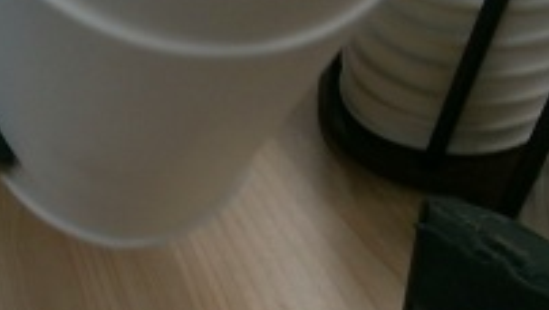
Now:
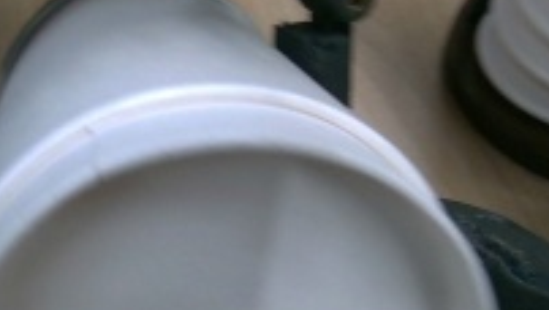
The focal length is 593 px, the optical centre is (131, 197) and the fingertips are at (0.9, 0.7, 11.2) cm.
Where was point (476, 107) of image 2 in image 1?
[347, 140]
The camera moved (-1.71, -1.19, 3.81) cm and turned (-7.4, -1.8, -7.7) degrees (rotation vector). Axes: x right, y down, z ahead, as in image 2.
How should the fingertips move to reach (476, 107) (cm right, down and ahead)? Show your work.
Match in image 1: (347, 140)
Lens distortion: small
Without the rotation = (347, 140) rotated by (7.4, 1.8, 7.7) degrees = (384, 92)
Parallax in x = 384 - 476 = -92 px
Pixels from centre = 384 - 131 = 253 px
Depth = (focal length * move right - pixels from centre * move ahead) / parallax = (593 * (-1.71) - 253 * 3.81) / (-92) = (-1014.03 - 963.93) / (-92) = -1977.96 / (-92) = 21.5 cm
Right of the camera: about 12.7 cm
Down from the camera: about -3.3 cm
Offset = (right, down, depth) - fingertips = (12.7, -3.3, 21.5) - (0.9, 0.7, 11.2) = (11.8, -4.0, 10.3) cm
Between the fingers? no
